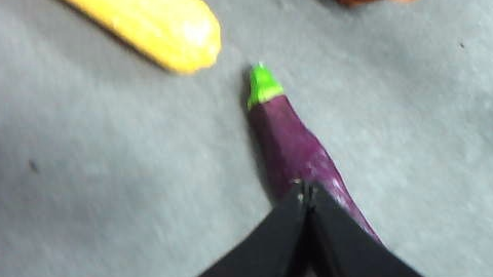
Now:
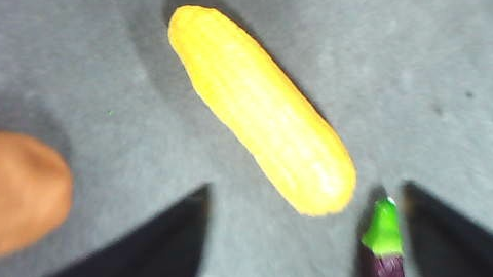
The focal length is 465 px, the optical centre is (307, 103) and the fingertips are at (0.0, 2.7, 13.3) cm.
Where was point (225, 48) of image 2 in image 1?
out of view
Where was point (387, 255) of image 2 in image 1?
[272, 97]
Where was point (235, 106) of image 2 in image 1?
out of view
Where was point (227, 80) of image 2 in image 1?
out of view
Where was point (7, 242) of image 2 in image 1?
out of view
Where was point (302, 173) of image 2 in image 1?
[166, 17]
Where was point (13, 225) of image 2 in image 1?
out of view
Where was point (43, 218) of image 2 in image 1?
out of view
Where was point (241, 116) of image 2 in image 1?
out of view
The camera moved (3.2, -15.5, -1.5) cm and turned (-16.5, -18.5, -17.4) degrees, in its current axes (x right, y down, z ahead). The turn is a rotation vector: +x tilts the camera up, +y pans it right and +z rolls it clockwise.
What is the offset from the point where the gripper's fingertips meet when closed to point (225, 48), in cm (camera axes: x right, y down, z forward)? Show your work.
In image 1: out of view, so can't triangulate
Depth by eye ≈ 23.9 cm
Right of the camera = (x - centre x) × depth / focal length = (225 - 307) × 23.9 / 465 = -4.2 cm
Down from the camera = (y - centre y) × depth / focal length = (48 - 103) × 23.9 / 465 = -2.8 cm
Offset = (right, down, depth) - fingertips = (-4.2, -2.8, 23.9) - (0.0, 2.7, 13.3) = (-4.2, -5.5, 10.6) cm
Between the fingers? no
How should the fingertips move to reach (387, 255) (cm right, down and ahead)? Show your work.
In image 1: (272, 97)
Lens distortion: small
Corrected for the turn = (272, 97) rotated by (16.5, 18.5, 17.4) degrees = (451, -30)
Shift in y = -30 - 255 = -285 px
Pixels from centre = -30 - 103 = -133 px
Depth = (focal length × move down - pixels from centre × move ahead) / shift = (465 × (-15.5) - (-133) × (-1.5)) / (-285) = (-7207.5 - 199.5) / (-285) = -7407 / (-285) = 26.0 cm
Right of the camera = (x - centre x) × depth / focal length = (387 - 307) × 26.0 / 465 = 4.5 cm
Down from the camera = (y - centre y) × depth / focal length = (255 - 103) × 26.0 / 465 = 8.5 cm
Offset = (right, down, depth) - fingertips = (4.5, 8.5, 26.0) - (0.0, 2.7, 13.3) = (4.5, 5.8, 12.7) cm
Between the fingers? no
